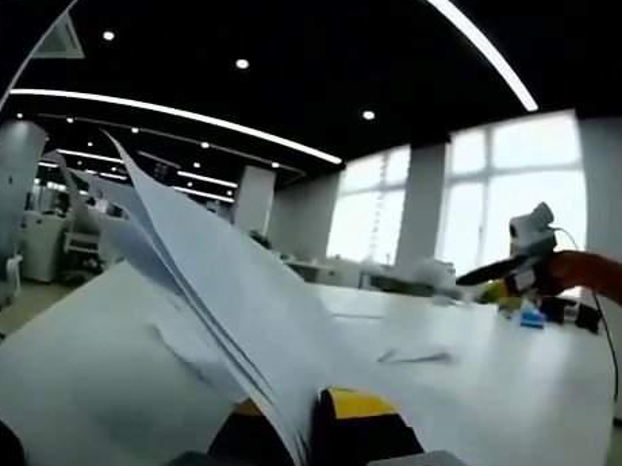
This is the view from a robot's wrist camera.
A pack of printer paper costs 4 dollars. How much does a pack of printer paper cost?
4 dollars
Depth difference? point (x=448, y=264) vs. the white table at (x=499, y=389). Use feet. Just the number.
7.6
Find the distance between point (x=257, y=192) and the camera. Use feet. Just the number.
20.1
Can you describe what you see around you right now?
I'm in a bright office with a dark ceiling, light strips and large windows. My gripper is holding some sheets of paper over a white table. On the right, an arm reaches in near another handheld device with a cable.
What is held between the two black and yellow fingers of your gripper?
Paper
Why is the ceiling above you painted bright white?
It isn't; the ceiling is black, with white lights on it.
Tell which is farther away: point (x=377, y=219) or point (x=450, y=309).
point (x=377, y=219)
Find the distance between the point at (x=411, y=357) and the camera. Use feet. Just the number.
1.2
